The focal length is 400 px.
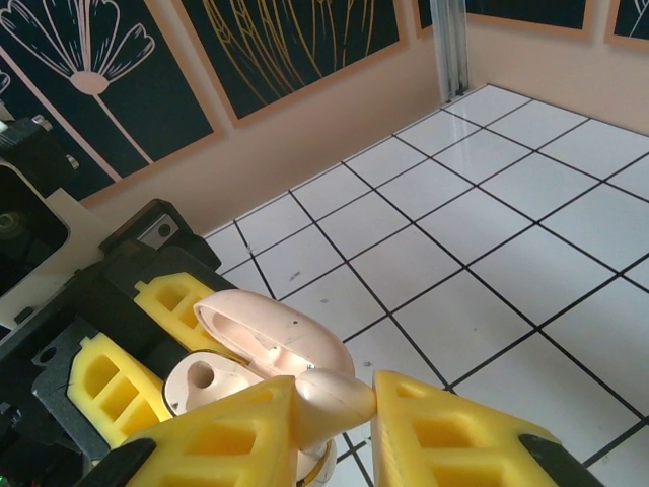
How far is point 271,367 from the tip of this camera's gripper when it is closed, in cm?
2.9

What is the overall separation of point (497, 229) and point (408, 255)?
4.19 inches

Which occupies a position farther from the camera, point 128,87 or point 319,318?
point 128,87

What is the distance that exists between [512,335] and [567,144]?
309 millimetres

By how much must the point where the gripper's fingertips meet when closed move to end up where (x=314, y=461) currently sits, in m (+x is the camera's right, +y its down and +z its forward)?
(-0.004, 0.019, 0.006)

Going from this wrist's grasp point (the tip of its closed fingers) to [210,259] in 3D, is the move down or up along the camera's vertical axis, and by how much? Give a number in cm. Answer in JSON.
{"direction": "up", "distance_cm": 2.9}

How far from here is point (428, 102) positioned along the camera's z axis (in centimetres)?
76.8

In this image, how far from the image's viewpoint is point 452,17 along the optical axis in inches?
26.42

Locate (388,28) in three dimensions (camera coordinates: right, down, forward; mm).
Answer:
(107, -363, 661)

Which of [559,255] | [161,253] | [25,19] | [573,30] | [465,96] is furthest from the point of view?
[465,96]

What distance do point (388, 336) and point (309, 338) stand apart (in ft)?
1.06

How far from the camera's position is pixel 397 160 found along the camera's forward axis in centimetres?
62.2

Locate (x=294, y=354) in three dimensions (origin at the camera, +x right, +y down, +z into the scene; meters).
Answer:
(-0.008, 0.029, 0.108)

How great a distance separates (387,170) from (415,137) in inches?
3.64

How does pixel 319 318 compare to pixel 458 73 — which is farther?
pixel 458 73

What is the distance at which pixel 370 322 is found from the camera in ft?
1.40

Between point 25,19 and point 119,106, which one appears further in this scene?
point 119,106

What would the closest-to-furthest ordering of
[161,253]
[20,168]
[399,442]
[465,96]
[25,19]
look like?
[399,442] → [20,168] → [161,253] → [25,19] → [465,96]

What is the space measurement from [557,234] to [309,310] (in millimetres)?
286

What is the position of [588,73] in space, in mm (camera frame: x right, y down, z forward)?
(351, -231, 526)

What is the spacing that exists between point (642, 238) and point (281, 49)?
52.9 cm

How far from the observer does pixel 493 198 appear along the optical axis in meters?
0.50

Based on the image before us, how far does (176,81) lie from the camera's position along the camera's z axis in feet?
1.88

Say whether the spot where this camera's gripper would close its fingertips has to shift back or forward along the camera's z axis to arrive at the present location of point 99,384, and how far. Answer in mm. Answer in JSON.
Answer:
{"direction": "forward", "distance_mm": 36}

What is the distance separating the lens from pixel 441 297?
422 mm

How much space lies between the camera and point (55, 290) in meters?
0.16

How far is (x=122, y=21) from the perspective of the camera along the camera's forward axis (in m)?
0.51
